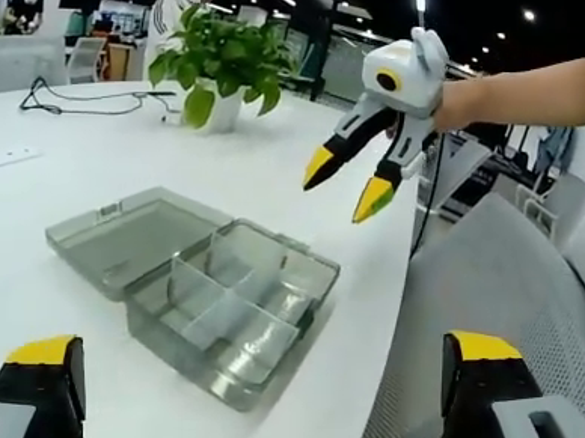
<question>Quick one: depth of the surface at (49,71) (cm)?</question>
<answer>Around 80.1 cm.</answer>
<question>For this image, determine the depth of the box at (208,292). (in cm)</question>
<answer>The camera is 23.1 cm from the box at (208,292).</answer>
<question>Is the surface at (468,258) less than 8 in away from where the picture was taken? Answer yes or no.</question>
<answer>No</answer>
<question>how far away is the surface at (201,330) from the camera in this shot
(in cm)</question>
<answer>Around 23.7 cm.</answer>
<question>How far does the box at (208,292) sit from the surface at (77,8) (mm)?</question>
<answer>The distance is about 3948 mm.</answer>
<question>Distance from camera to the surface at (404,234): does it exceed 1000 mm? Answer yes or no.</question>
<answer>No</answer>
